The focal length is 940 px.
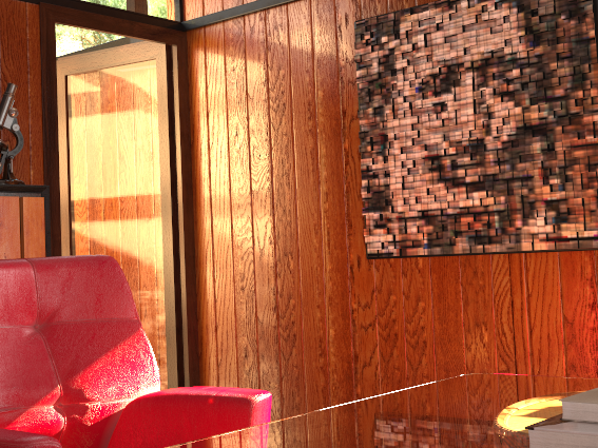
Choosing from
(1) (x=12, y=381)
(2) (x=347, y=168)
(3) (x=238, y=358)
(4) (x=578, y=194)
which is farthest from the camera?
(3) (x=238, y=358)

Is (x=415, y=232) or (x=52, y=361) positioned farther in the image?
(x=415, y=232)

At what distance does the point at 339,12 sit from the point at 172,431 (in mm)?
2000

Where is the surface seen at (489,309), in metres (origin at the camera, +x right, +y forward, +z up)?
(0.63, 3.11, -0.28)

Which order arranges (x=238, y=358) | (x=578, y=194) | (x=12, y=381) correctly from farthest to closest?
(x=238, y=358) > (x=578, y=194) > (x=12, y=381)

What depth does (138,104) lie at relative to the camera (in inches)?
163

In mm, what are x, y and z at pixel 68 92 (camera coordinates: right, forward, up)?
(-1080, 4346, 616)

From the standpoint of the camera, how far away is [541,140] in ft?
9.54

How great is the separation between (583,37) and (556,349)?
972 millimetres

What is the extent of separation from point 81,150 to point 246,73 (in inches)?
37.8

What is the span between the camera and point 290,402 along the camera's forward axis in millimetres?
3671

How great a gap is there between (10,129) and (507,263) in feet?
5.62

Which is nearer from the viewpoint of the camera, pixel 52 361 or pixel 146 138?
pixel 52 361

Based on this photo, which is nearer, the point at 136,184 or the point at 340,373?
the point at 340,373

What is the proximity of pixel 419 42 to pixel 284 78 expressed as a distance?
683 millimetres

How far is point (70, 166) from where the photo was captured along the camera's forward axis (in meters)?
4.33

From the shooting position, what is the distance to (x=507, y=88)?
2989 millimetres

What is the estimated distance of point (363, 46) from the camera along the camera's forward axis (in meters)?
3.35

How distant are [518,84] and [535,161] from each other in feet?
0.83

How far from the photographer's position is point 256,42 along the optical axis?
3.78 meters

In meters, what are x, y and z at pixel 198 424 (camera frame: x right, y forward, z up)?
(-0.21, 1.95, -0.41)

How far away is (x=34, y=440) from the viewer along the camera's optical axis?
1500mm

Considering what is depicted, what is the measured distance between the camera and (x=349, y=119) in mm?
3481
